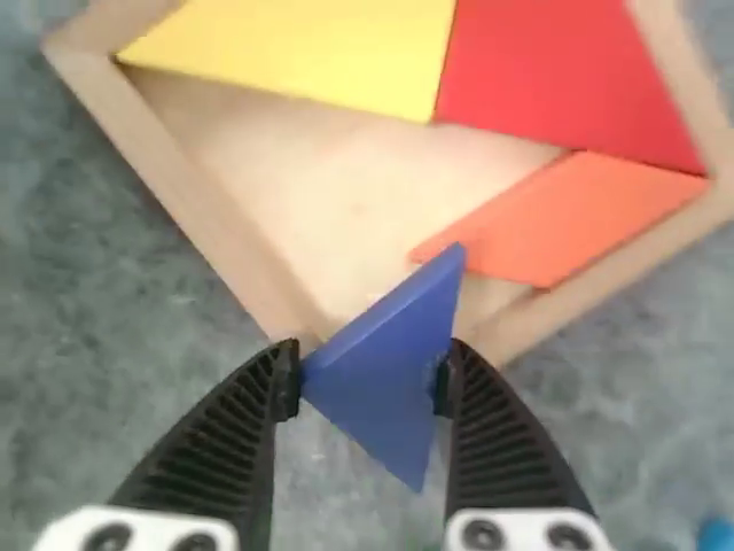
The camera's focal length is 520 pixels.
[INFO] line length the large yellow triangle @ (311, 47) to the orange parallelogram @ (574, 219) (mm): 73
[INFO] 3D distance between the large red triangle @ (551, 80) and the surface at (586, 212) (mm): 32
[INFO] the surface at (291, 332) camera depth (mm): 129
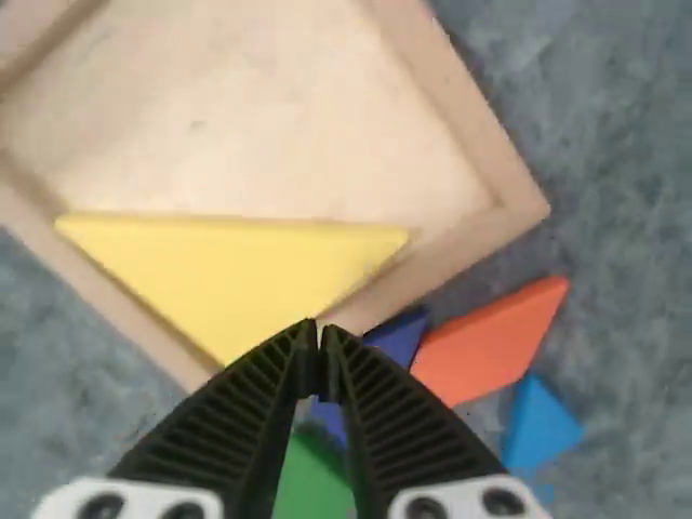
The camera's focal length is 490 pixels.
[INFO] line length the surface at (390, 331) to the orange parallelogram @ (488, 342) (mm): 30
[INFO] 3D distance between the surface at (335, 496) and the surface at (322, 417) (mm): 32
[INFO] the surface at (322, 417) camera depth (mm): 160
